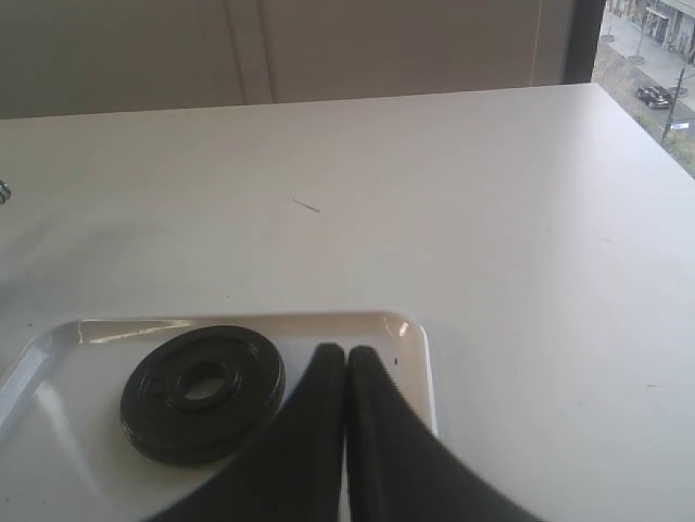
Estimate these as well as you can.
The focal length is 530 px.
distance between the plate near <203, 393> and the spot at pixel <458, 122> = 17 inches
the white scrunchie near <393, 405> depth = can't see any white scrunchie
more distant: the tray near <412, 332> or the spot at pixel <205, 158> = the spot at pixel <205, 158>
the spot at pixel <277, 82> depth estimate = 33 inches
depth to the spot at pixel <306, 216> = 19 inches
